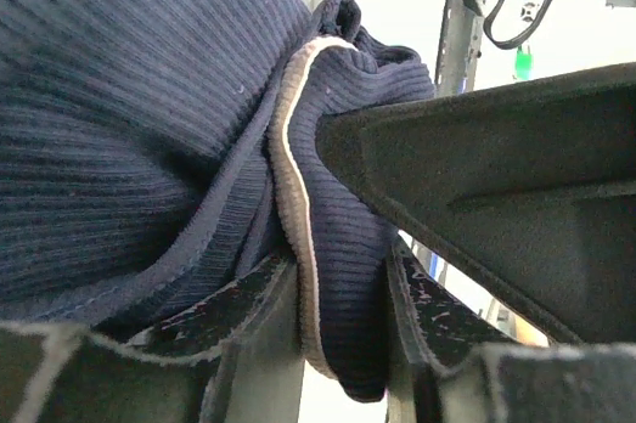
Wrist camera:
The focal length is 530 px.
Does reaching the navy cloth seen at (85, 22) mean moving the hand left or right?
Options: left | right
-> left
